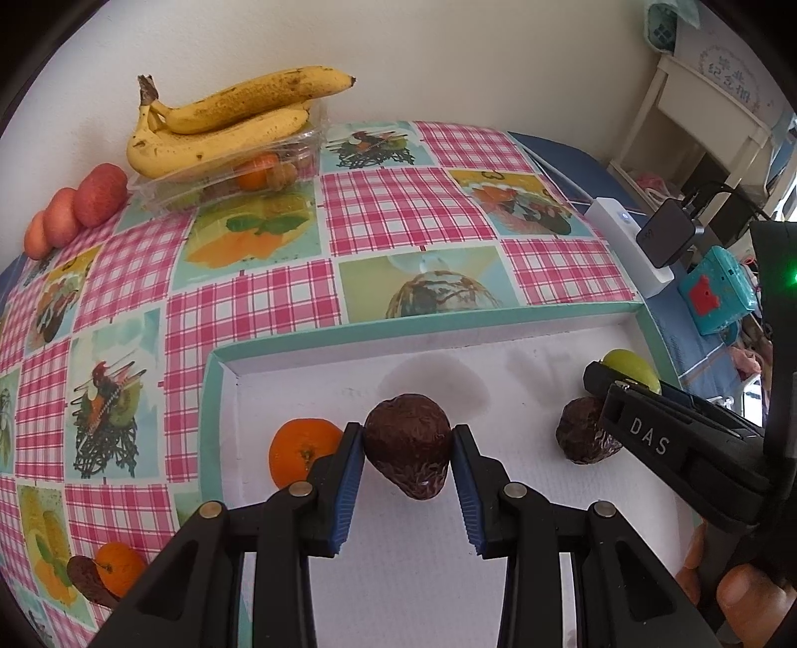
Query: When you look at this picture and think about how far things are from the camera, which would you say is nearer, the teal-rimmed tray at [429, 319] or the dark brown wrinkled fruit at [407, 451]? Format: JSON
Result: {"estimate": "dark brown wrinkled fruit"}
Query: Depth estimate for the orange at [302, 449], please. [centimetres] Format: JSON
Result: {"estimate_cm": 11.1}
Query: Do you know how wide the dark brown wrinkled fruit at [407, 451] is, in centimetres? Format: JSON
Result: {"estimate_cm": 3.6}
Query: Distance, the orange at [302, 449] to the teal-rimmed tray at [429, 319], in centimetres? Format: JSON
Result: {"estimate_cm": 8.3}
